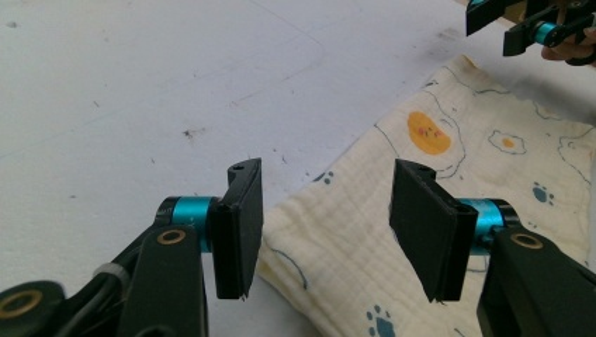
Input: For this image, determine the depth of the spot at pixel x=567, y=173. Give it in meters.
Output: about 0.243 m
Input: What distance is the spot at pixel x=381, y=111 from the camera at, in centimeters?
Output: about 24.0 cm
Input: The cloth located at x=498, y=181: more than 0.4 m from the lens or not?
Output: no
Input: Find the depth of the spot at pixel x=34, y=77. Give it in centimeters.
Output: about 18.3 cm
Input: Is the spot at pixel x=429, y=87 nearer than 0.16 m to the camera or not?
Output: no
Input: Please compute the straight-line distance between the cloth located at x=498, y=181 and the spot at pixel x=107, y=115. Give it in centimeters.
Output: about 26.1 cm
